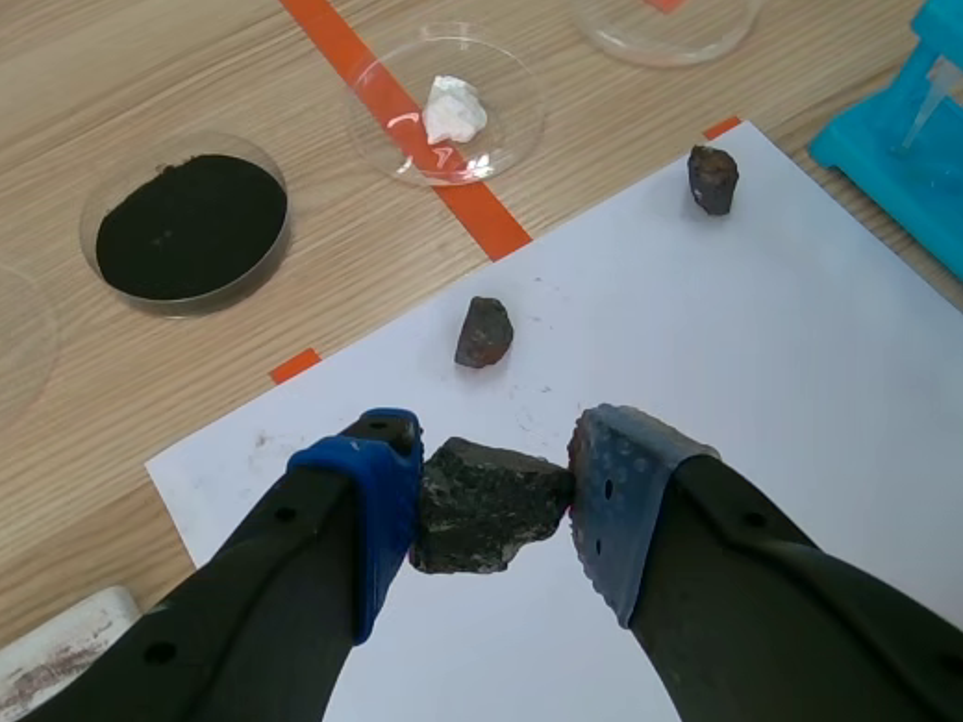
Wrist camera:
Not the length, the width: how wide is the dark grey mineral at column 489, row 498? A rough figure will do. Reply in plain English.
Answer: It measures about 3 cm.
